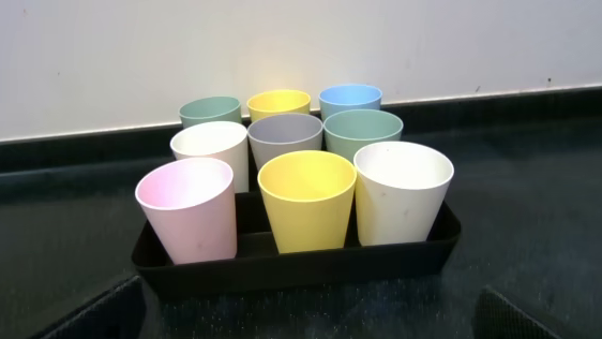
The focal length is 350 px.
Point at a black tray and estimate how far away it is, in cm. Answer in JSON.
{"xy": [277, 273], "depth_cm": 29.4}
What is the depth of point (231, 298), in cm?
30.8
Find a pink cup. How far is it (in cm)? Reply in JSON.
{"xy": [187, 209], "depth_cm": 26.3}
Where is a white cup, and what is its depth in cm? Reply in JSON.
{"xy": [402, 191], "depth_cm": 27.3}
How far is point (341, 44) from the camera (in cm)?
52.7
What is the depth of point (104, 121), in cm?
56.2
